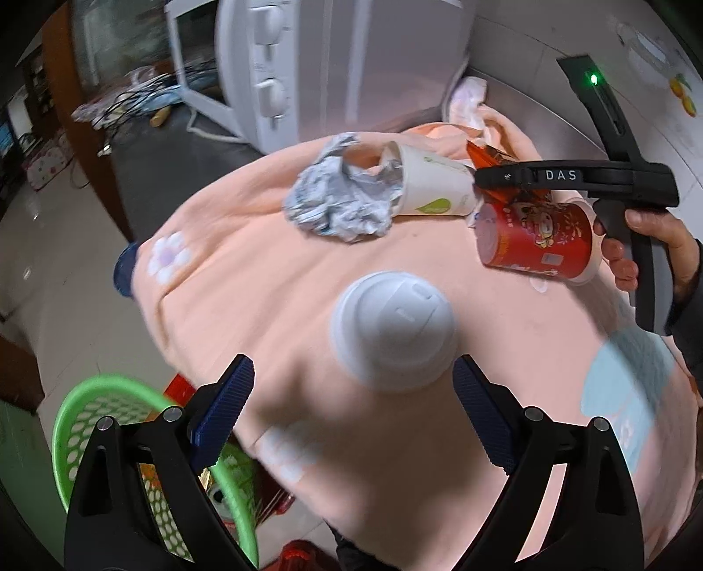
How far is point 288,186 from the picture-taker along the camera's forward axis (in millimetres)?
228

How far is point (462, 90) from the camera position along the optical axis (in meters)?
0.314

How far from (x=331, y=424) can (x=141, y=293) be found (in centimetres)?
19.7

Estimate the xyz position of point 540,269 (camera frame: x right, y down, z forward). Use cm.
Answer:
(16.7, -1.3, 20.2)

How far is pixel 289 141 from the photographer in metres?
0.223

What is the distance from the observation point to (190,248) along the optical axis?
19.4 cm

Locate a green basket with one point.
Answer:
(72,419)

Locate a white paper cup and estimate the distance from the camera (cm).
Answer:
[433,186], 20.6 cm

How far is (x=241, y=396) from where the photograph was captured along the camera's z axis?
94 mm

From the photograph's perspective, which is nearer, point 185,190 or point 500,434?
point 500,434

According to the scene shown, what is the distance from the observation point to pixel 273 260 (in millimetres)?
208

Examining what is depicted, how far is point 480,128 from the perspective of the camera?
1.085 feet

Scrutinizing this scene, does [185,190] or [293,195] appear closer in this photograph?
[293,195]

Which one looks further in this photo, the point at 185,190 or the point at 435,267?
the point at 185,190

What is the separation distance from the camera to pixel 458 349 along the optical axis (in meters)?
0.186

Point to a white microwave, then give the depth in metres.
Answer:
(307,65), 0.157 metres

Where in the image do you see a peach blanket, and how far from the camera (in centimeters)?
[245,281], 19.6 centimeters

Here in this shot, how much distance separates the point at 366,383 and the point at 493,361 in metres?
0.100

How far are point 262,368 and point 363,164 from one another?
0.674 ft

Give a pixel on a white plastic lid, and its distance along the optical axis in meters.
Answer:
[393, 336], 0.172 meters

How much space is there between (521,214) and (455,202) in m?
0.061

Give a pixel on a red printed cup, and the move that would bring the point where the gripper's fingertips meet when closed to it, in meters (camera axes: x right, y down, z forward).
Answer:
(534,241), offset (0.148, -0.069, 0.054)

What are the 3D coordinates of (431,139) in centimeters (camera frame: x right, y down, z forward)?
(9.0, -16.9, 27.7)
